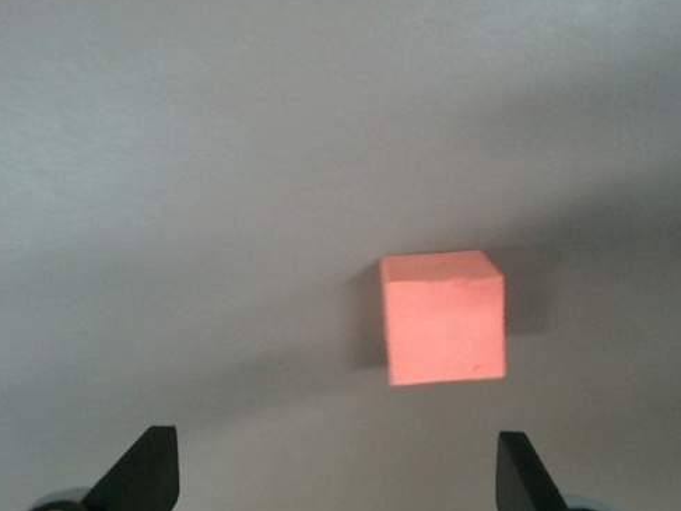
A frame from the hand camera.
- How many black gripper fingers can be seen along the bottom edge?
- There are two black gripper fingers.
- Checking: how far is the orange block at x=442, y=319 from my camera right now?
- Approximately 29 cm.
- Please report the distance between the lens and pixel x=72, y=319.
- Approximately 36 cm.
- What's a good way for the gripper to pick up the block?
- Grip it by two opposite sides.
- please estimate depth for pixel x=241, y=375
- Approximately 36 cm.
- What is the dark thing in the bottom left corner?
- A black gripper finger.
